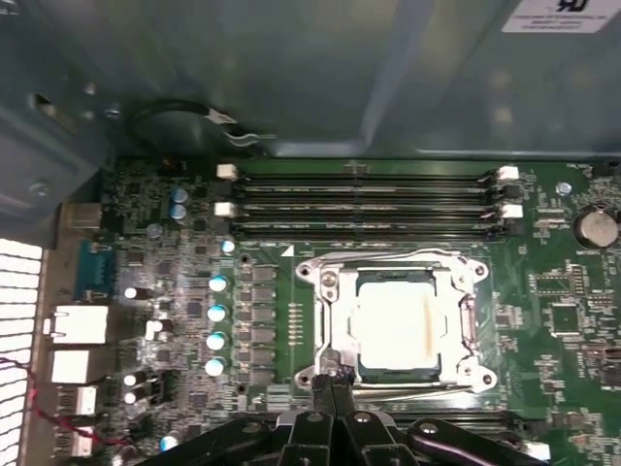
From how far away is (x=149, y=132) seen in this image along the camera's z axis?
181mm

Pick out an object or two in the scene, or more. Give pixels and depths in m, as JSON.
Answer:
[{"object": "cpu", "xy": [396, 322], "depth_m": 0.197}]

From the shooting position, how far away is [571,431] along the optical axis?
0.646ft

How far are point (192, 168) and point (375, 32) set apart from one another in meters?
0.132

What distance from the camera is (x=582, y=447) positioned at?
0.642 feet

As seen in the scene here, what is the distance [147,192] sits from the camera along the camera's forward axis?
0.216 m

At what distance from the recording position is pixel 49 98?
0.132m

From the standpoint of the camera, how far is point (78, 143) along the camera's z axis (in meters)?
0.150

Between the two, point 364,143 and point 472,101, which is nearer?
point 472,101

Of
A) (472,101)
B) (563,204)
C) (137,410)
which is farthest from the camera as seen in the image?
(563,204)

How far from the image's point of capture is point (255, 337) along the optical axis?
0.197 meters

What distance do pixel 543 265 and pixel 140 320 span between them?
0.729 feet

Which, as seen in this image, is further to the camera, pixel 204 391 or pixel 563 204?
pixel 563 204

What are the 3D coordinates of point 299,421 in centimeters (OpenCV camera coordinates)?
(-0.3, 5.0, 10.3)

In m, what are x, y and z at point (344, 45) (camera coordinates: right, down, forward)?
(0.012, -0.066, 0.131)

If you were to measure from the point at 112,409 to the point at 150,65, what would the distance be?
0.166m

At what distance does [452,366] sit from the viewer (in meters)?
0.195

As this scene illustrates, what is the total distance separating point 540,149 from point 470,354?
0.391 feet
